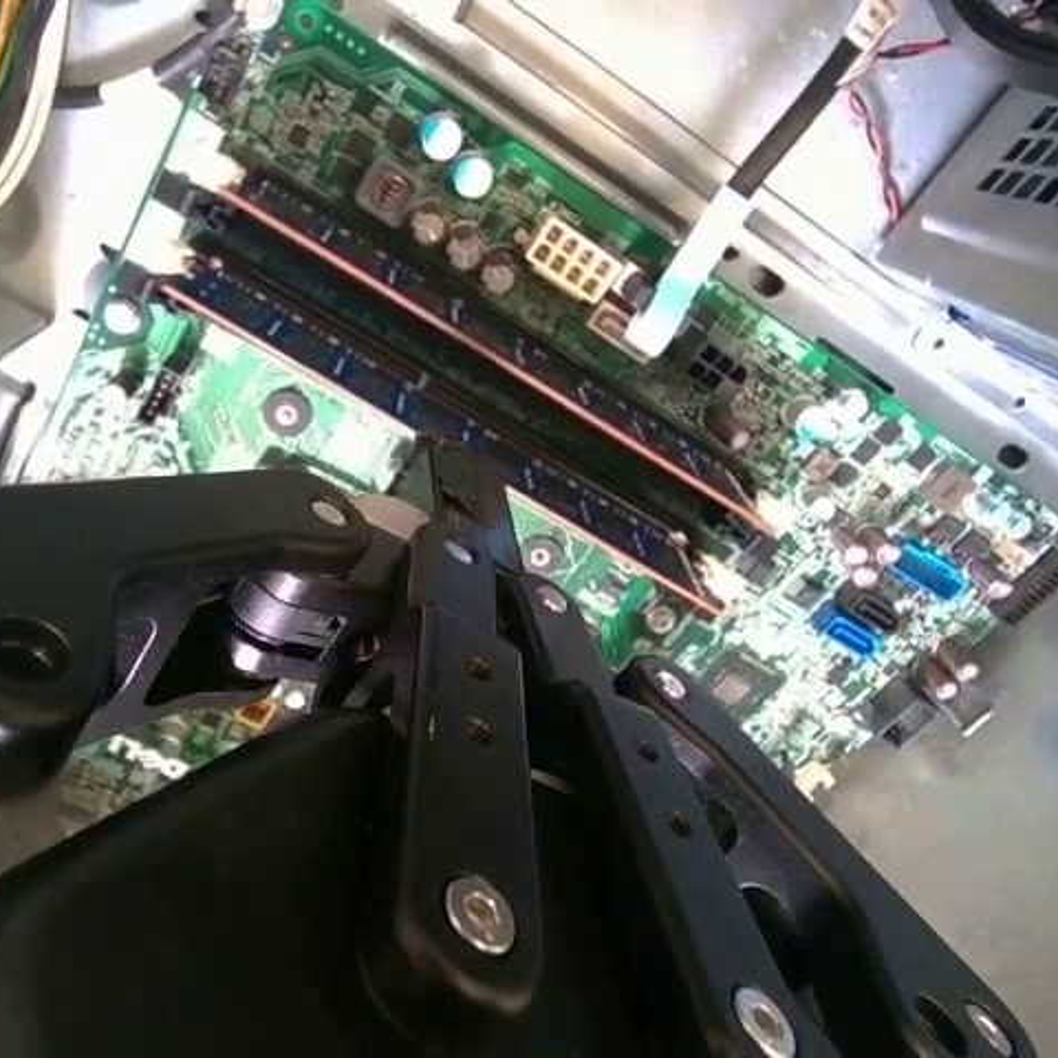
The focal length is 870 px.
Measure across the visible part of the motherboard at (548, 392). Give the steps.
Physical span ≈ 24.4 cm
Opposite edges: (138, 222), (1043, 597)
Span in pixels = √((1043 - 138)² + (597 - 222)²) = 980 px
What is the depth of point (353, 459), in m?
0.218
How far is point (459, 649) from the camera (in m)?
0.093
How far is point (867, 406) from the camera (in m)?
0.210
